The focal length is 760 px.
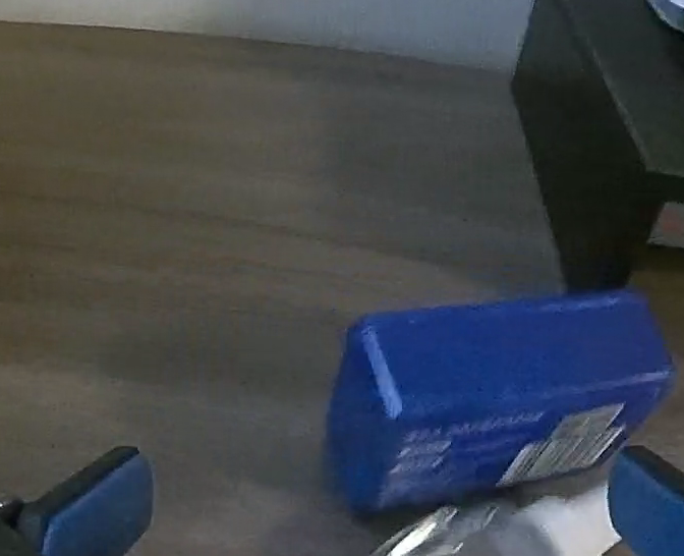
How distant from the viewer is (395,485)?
193mm

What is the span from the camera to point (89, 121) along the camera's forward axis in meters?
0.34

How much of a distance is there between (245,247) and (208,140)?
7.7cm

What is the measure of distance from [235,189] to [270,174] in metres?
0.02

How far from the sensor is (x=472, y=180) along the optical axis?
343 millimetres

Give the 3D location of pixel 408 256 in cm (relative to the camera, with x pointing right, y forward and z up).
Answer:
(2.6, 29.9, 0.9)

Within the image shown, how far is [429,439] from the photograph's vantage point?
17.9 cm

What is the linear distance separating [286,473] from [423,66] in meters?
0.28

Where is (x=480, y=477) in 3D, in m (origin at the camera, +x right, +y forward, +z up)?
(0.037, 0.199, -0.054)

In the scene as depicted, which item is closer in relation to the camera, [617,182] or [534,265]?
[617,182]

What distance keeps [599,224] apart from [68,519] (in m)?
0.22

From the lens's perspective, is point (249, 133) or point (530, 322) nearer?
point (530, 322)

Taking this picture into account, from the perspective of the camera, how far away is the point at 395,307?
278 mm

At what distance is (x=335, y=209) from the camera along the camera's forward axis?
31.5 centimetres

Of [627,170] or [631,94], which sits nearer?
[627,170]

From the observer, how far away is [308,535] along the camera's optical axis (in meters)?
0.21

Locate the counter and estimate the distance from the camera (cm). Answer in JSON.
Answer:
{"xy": [181, 219], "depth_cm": 29.8}

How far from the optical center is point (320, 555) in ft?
0.66

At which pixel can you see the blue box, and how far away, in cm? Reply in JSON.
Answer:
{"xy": [498, 392], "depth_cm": 17.8}
